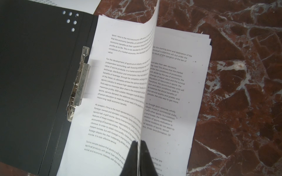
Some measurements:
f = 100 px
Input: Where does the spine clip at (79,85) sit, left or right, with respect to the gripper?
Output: To reach the spine clip at (79,85), the hand has to go left.
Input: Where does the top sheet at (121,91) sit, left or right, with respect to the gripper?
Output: To reach the top sheet at (121,91), the hand has to go left.
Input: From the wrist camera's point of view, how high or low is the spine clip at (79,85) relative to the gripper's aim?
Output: In the gripper's frame, the spine clip at (79,85) sits relative to its pointing line, up or down, at 17 millimetres up.
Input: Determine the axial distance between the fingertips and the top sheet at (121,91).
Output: The fingertips would come level with the top sheet at (121,91) after a forward move of 101 millimetres.
